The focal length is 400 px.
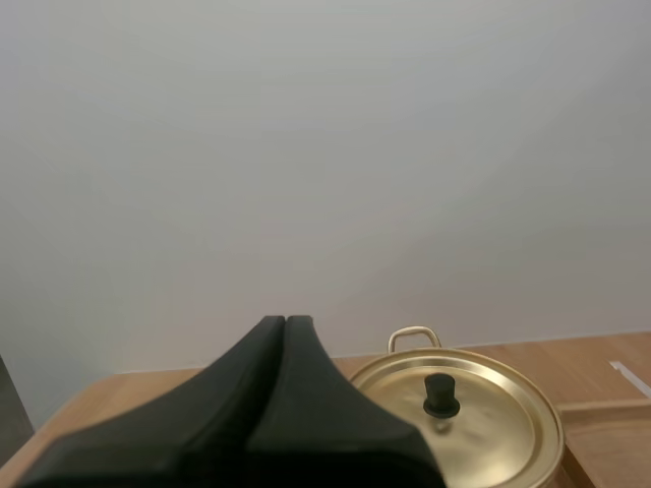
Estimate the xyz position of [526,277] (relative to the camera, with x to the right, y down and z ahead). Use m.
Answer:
(0.242, 0.043, 0.492)

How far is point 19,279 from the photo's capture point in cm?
49.7

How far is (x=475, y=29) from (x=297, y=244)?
1.004 feet

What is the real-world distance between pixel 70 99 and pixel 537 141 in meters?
0.523

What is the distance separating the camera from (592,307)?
0.501 metres

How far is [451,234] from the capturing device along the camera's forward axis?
47.9 cm

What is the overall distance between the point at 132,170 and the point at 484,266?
0.436 m

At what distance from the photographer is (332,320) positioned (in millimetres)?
514

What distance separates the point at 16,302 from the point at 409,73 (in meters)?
0.562

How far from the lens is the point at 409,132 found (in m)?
0.445

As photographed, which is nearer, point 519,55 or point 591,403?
point 591,403

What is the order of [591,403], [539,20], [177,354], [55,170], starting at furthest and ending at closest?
[177,354]
[55,170]
[539,20]
[591,403]

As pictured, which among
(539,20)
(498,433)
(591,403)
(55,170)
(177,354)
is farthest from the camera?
(177,354)

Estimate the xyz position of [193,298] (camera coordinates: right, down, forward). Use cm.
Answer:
(-17.9, 7.1, 50.8)

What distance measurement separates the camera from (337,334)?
20.48 inches

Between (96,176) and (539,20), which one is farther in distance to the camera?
(96,176)

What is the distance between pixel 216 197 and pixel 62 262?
217 mm

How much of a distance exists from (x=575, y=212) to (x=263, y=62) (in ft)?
1.308

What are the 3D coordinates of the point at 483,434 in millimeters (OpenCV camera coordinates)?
(109, 138, 282)

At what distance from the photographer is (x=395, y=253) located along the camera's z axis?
0.487m

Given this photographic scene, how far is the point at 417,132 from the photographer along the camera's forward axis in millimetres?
445

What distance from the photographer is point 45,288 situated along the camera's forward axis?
50.2 cm

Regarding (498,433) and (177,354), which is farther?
(177,354)
